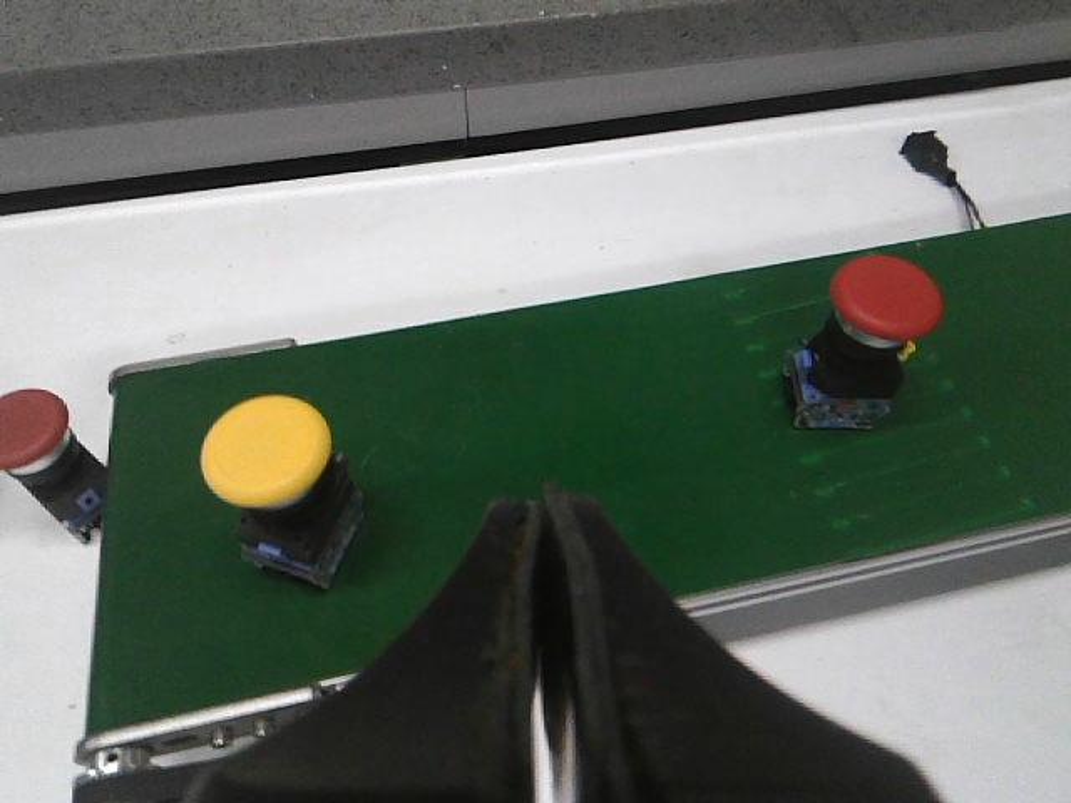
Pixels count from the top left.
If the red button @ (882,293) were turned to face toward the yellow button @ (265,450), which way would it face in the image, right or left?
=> left
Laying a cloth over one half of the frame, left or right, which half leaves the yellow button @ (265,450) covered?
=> left
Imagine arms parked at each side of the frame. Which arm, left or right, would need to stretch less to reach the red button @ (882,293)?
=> right
